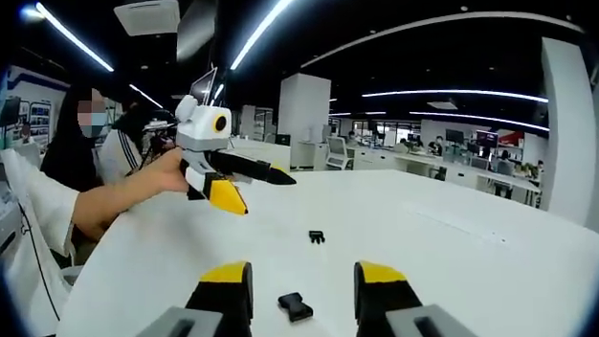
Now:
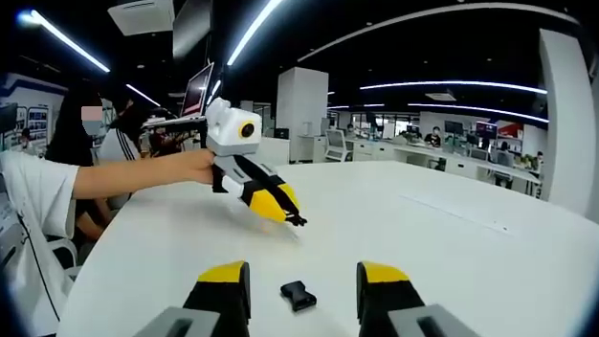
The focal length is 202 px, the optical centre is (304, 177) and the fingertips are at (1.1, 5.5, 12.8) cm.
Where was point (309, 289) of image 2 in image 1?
[306, 301]
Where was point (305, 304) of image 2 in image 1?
[302, 316]
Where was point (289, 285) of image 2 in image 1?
[286, 297]
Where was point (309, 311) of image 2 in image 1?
[306, 322]
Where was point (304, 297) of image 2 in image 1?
[301, 308]
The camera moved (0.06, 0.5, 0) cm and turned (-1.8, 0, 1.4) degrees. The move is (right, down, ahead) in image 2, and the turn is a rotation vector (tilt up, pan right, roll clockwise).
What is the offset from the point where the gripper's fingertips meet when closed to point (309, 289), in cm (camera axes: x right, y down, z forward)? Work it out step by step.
Same point in image 1: (306, 301)
Lens distortion: too large to triangulate
Depth ≈ 17.1 cm
Right of the camera ≈ 0.5 cm
Down from the camera ≈ 10.6 cm
From the fingertips = (right, down, depth) - fingertips = (0.5, 10.6, 17.1) - (1.1, 5.5, 12.8) = (-0.6, 5.1, 4.3) cm
Would the fingertips close on that exact spot? no
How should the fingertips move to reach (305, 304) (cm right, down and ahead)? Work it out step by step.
Same point in image 1: (302, 316)
Lens distortion: too large to triangulate
Depth ≈ 14.3 cm
Right of the camera ≈ 0.1 cm
Down from the camera ≈ 10.5 cm
From the fingertips = (right, down, depth) - fingertips = (0.1, 10.5, 14.3) - (1.1, 5.5, 12.8) = (-1.0, 5.0, 1.5) cm
Would the fingertips close on that exact spot? no
